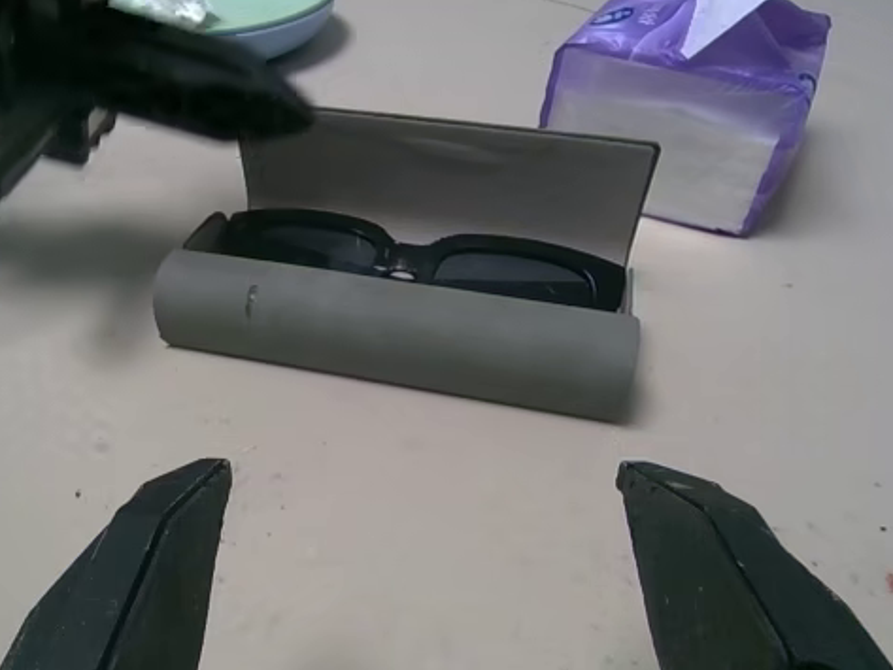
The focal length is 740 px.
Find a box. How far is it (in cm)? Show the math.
Location: (688, 99)
Edges: (551, 66), (805, 126)
Apparent size = √((805 − 551)² + (126 − 66)²) = 261 px
Real size ≈ 9.8 cm
Depth = focal length × real size ÷ apparent size = 740 × 9.8 ÷ 261 = 27.8 cm
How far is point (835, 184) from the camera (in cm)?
33.9
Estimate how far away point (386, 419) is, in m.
0.222
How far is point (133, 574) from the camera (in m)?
0.087
